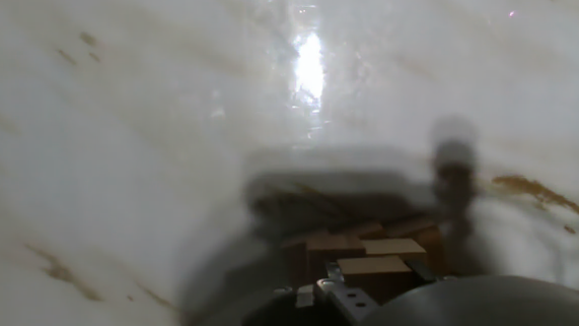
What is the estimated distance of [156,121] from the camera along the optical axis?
280mm

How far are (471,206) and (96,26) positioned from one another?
0.252 meters

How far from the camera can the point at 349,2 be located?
0.900 feet

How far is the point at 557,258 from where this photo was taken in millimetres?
287

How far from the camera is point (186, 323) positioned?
0.955 feet

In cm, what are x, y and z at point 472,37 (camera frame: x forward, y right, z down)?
(27.6, 10.9, -7.5)

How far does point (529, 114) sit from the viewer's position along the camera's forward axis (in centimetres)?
28.0

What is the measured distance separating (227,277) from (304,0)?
0.577 feet

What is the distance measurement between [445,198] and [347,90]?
9.1 centimetres

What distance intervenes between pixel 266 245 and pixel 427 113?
0.422 feet

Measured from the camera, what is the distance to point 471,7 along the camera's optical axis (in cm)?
27.4

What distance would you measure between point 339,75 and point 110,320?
20.9 centimetres

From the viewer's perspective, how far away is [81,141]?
0.924ft

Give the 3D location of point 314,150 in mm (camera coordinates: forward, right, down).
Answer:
(282, 16, -7)

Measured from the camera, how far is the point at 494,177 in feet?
0.929

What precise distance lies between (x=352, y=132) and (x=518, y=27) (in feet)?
0.383

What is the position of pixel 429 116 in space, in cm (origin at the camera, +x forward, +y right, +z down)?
(28.0, 8.6, -2.8)

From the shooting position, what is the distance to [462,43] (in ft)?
0.906
